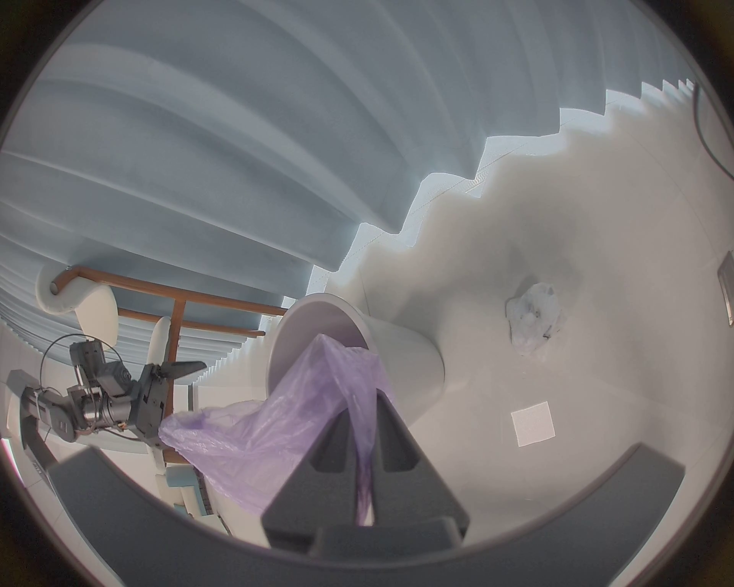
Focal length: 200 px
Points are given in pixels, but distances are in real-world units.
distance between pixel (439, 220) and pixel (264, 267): 49.9 cm
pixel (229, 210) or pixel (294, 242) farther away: Pixel (294, 242)
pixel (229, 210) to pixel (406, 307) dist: 42.7 cm
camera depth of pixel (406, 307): 44.5 cm
